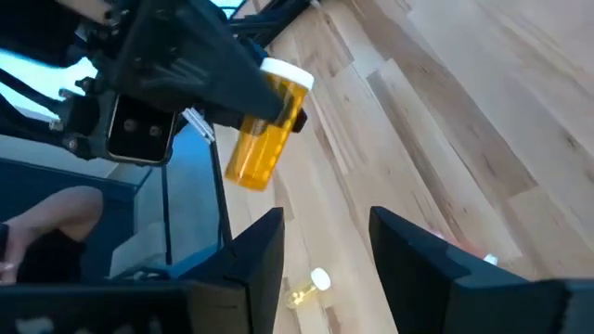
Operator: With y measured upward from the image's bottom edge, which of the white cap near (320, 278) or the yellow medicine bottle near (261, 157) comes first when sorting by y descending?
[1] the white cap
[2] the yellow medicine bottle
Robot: 2
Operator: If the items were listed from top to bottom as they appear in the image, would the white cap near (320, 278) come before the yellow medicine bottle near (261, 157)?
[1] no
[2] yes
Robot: 1
